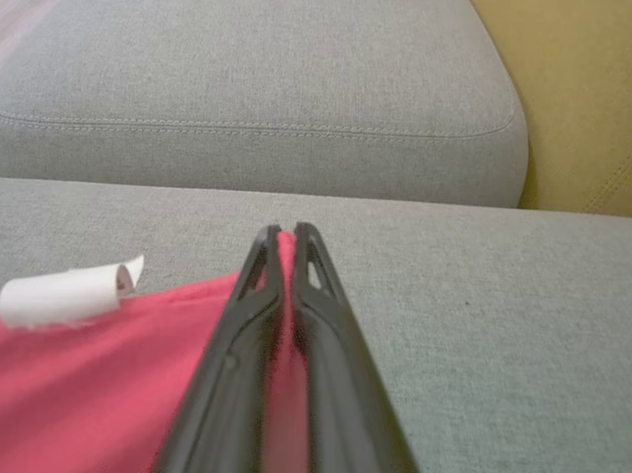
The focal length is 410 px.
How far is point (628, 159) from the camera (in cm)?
32.7
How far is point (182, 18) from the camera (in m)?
0.43
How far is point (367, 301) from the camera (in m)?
0.21
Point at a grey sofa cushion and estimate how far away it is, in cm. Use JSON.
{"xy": [262, 58], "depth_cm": 39.1}
